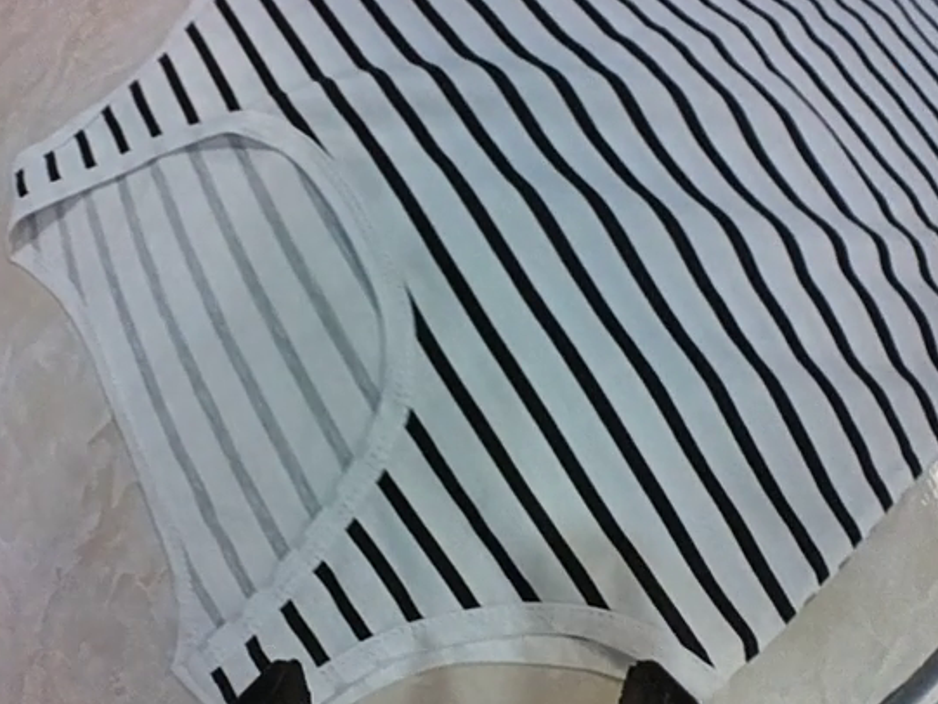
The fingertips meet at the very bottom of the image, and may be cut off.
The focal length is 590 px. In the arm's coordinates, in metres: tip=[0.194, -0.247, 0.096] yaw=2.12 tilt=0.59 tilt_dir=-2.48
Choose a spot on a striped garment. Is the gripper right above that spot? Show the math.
Striped garment: pixel (529, 321)
Where the gripper would land: (485, 597)
Gap right in the image ≈ 0.015 m
Gap up in the image ≈ 0.090 m
Image right, in the arm's axes = (cos(yaw), sin(yaw)) = (cos(2.12), sin(2.12)) = (-0.522, 0.853)
Image up, in the arm's axes = (-sin(yaw), cos(yaw)) = (-0.853, -0.522)
Move = gap right * image right + gap up * image up = 0.015 * (-0.522, 0.853) + 0.090 * (-0.853, -0.522) = (-0.085, -0.034) m
New position = tip + move = (0.194, -0.247) + (-0.085, -0.034) = (0.109, -0.281) m
Length of the move = sqrt((-0.085)^2 + (-0.034)^2) = 0.092 m
Lined up (within 0.02 m)? 0.092 >= 0.02, so no
